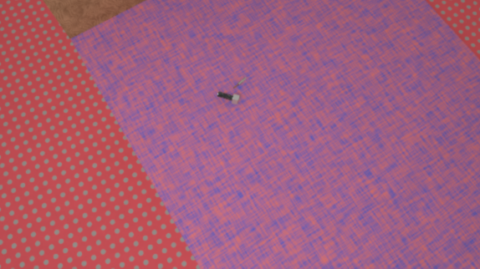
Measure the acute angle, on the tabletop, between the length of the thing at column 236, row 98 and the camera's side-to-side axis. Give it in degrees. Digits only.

17

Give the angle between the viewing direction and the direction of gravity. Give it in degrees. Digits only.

17

